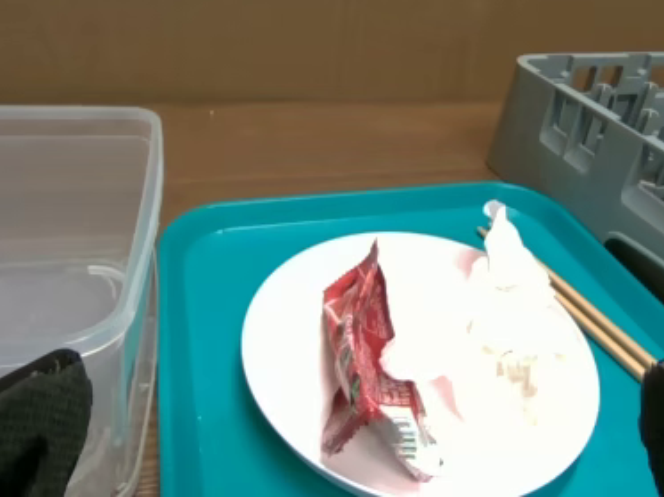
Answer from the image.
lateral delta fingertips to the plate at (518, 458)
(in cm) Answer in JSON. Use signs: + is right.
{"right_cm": 7.1}
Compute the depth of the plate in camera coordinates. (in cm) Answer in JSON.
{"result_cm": 26.7}
